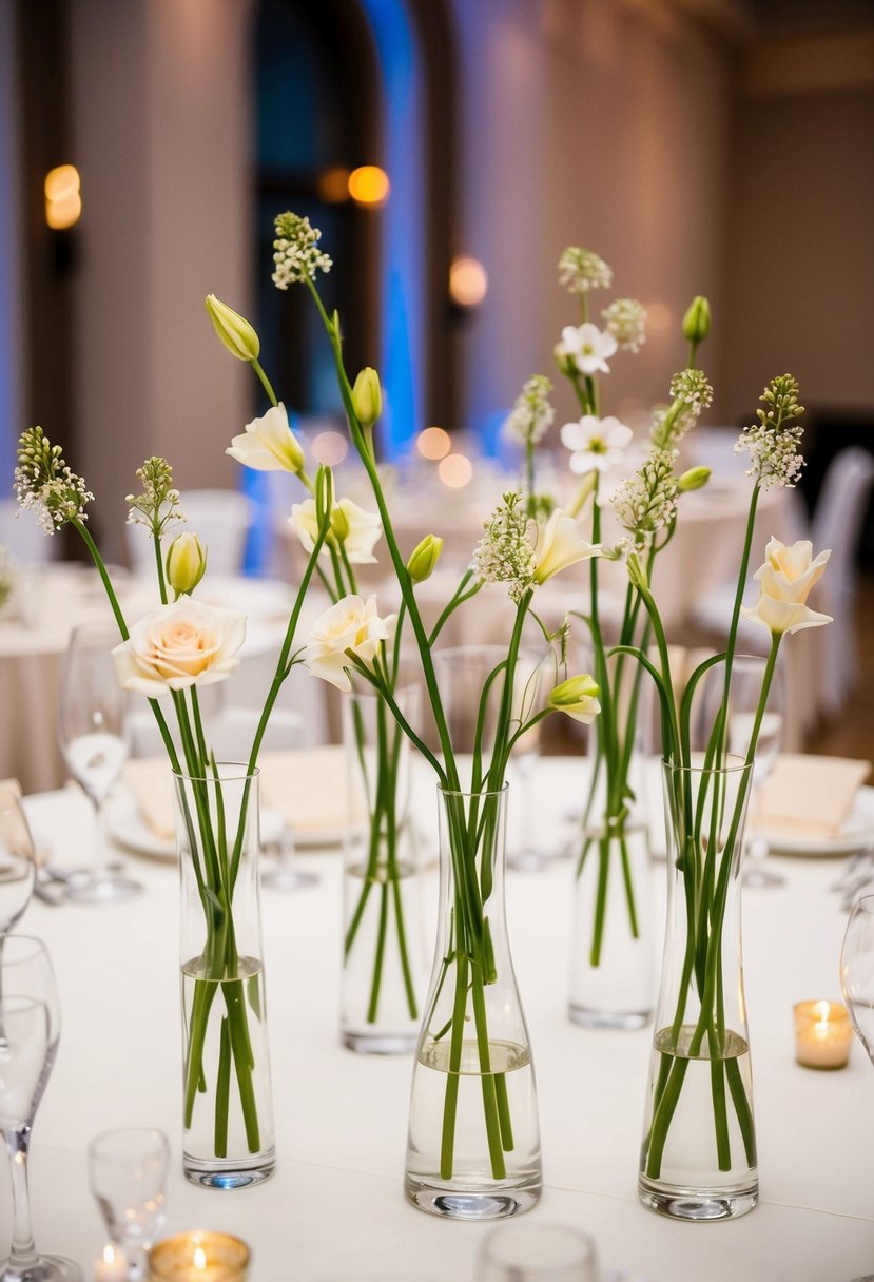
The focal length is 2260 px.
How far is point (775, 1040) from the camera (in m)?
1.36
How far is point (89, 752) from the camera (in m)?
1.58
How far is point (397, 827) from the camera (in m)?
1.33
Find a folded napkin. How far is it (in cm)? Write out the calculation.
Position in the image: (279, 791)
Edges: (131, 791), (346, 791)
Apparent size = 346 - 131 = 215 px
Real size ≈ 16.6 cm
Depth = focal length · real size / apparent size = 2260 · 16.6 / 215 = 174.5 cm
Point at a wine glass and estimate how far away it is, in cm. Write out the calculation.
Position in the image: (94, 748)
Edges: (89, 624), (101, 901)
Apparent size = √((101 - 89)² + (901 - 624)²) = 277 px
Real size ≈ 19.5 cm
Depth = focal length · real size / apparent size = 2260 · 19.5 / 277 = 159.1 cm
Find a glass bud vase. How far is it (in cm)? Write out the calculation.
Position in the image: (701, 1008)
Edges: (697, 1216), (709, 770)
Apparent size = √((709 - 697)² + (1216 - 770)²) = 446 px
Real size ≈ 22.3 cm
Depth = focal length · real size / apparent size = 2260 · 22.3 / 446 = 113.0 cm
